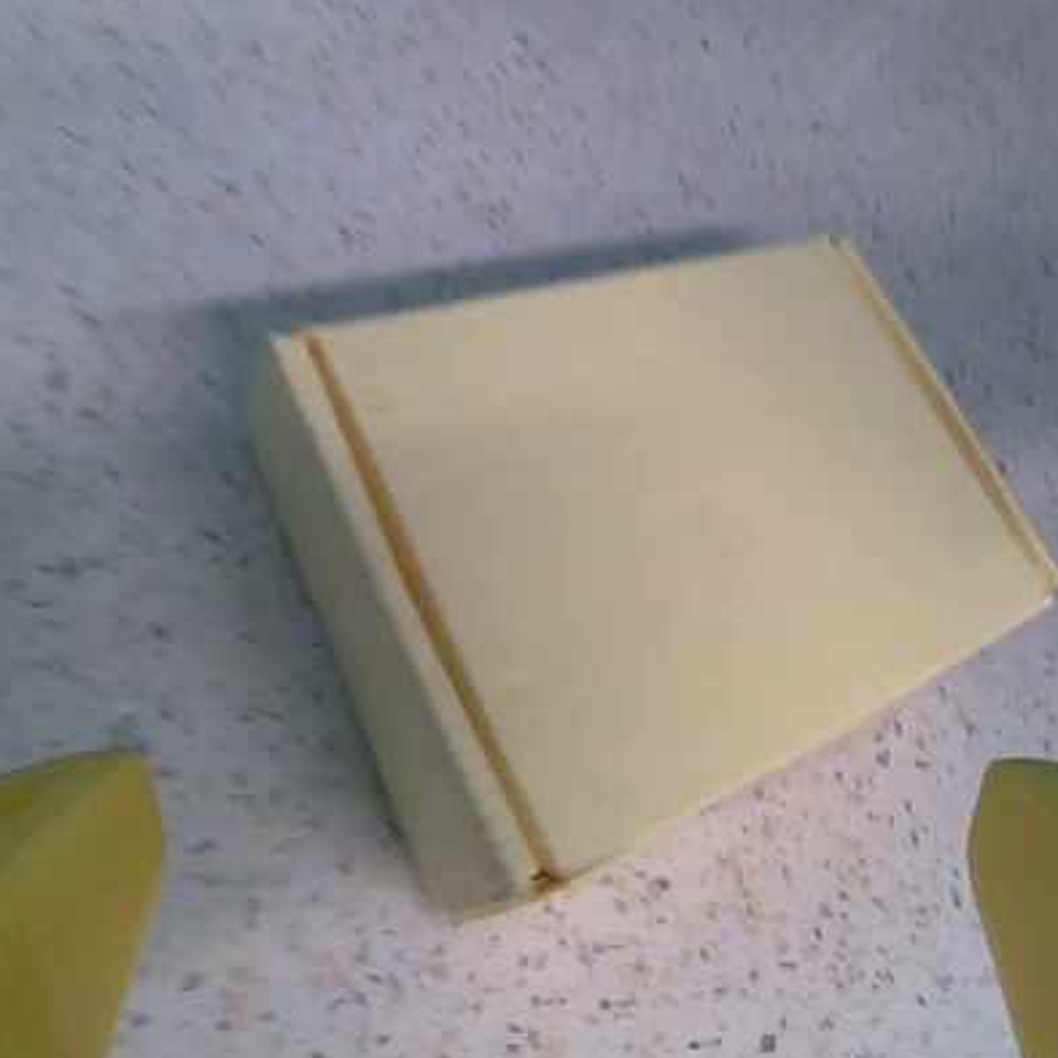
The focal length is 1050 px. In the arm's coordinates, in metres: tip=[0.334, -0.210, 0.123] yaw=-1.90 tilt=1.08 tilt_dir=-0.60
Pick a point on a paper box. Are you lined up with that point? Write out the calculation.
Paper box: pixel (658, 550)
Going straight down, the gripper lands at: (275, 923)
Gap right in the picture ≈ 0.052 m
Gap up in the picture ≈ 0.062 m
Picture right, in the arm's axes = (cos(yaw), sin(yaw)) = (cos(-1.90), sin(-1.90)) = (-0.323, -0.946)
Picture up, in the arm's axes = (-sin(yaw), cos(yaw)) = (0.946, -0.323)
Move = gap right × picture right + gap up × picture up = 0.052 × (-0.323, -0.946) + 0.062 × (0.946, -0.323) = (0.042, -0.069) m
New position = tip + move = (0.334, -0.210) + (0.042, -0.069) = (0.376, -0.279) m
Length of the move = √(0.042² + (-0.069)²) = 0.081 m
Lined up (within 0.02 m)? 0.081 ≥ 0.02, so no
